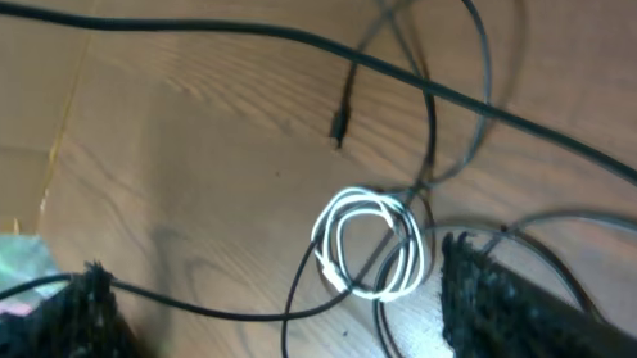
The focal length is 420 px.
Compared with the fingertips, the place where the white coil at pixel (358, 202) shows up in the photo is higher.
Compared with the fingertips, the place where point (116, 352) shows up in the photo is lower.
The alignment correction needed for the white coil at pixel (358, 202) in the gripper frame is 3.4 inches right and 5.8 inches down.
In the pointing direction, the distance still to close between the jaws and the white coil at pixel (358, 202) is 10.4 inches.
